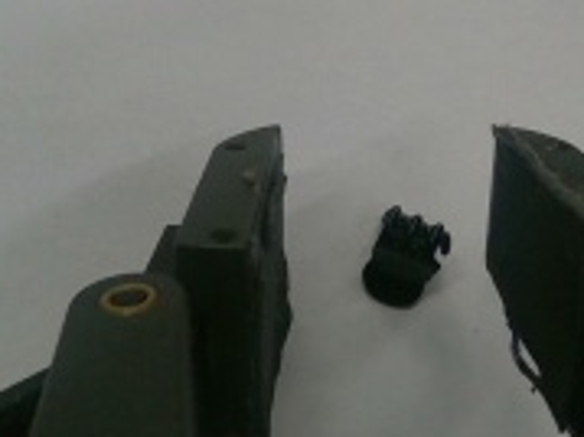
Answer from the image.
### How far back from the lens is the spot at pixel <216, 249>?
7.0 cm.

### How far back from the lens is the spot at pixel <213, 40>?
13.7 cm.

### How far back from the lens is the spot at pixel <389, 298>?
11.8 cm.

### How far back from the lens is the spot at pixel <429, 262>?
11.5 cm.

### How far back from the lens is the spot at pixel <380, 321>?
11.7 cm.

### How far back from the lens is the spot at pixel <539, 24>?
15.4 cm.

